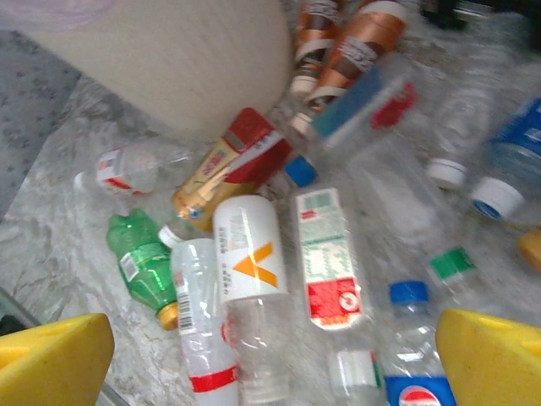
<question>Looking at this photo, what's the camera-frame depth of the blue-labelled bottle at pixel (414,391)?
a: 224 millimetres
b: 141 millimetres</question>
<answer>a</answer>
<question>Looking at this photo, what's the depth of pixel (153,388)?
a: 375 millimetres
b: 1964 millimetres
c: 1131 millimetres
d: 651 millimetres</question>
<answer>a</answer>
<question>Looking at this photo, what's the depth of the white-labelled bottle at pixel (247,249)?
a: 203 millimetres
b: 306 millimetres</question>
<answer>b</answer>
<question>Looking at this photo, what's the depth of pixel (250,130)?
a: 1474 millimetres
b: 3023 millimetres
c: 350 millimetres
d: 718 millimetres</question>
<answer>c</answer>
